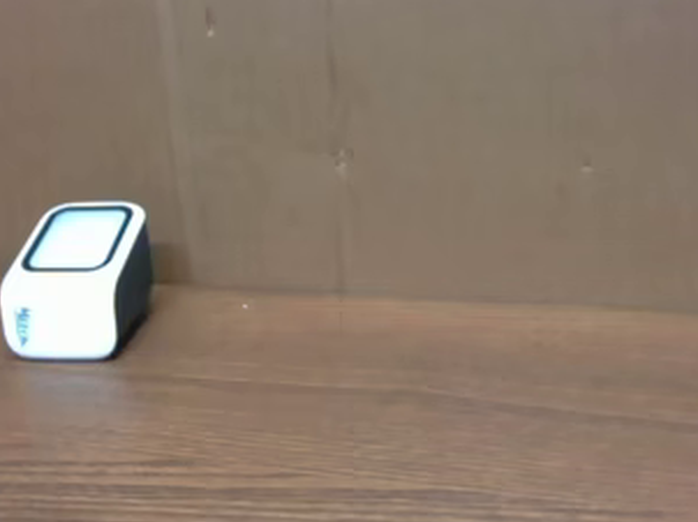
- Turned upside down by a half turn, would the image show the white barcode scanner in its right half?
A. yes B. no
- A
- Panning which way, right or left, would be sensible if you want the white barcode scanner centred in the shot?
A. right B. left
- B
